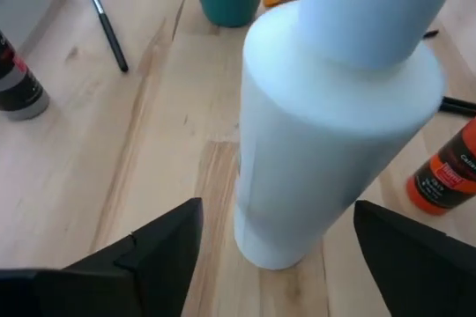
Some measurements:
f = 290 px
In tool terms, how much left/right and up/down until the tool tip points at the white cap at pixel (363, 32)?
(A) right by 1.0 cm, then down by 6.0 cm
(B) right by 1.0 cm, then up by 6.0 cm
B
